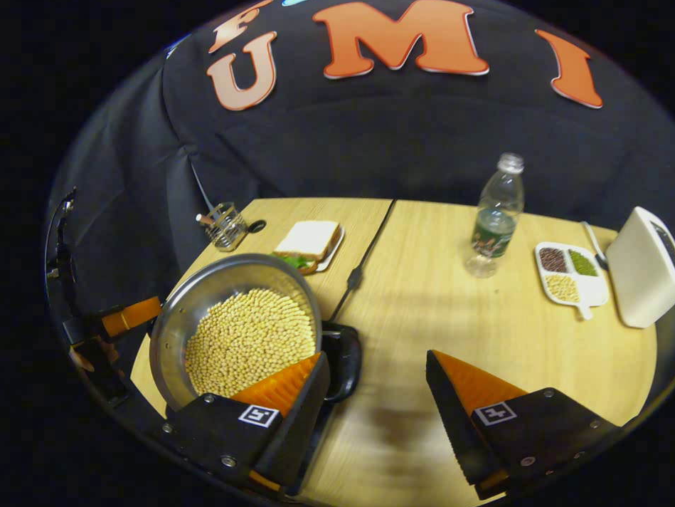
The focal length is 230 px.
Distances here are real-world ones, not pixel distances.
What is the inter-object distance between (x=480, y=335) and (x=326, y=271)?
0.25 meters

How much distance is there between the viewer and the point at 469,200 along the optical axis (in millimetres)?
487

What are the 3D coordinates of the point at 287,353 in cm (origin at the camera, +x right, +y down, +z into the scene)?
(-6.5, 13.5, 24.8)

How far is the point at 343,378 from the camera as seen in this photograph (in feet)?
0.65

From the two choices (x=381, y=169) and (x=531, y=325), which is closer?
(x=531, y=325)

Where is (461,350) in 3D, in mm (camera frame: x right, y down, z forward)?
(141, 130, 214)

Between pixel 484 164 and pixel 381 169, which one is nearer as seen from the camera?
pixel 484 164

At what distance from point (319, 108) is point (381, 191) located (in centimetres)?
30.0

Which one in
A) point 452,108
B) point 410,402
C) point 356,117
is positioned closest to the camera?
point 410,402

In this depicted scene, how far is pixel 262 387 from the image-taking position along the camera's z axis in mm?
95

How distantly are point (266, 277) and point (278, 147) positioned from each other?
17.89 inches

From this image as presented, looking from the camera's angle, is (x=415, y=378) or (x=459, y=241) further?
(x=459, y=241)

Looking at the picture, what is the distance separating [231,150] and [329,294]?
0.62 m

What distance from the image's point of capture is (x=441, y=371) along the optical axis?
0.338 ft

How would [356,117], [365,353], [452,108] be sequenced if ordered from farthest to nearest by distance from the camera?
[356,117] → [452,108] → [365,353]

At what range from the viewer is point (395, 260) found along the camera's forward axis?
34.8 cm

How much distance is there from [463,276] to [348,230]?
0.23 metres

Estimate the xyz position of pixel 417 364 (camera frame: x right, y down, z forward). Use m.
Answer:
(0.086, 0.143, 0.218)

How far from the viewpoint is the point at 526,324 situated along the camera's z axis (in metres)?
0.21

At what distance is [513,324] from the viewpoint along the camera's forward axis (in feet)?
0.71

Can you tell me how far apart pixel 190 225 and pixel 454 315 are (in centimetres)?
103.7

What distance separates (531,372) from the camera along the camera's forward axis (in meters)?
0.16

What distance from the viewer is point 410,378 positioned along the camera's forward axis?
0.21 m
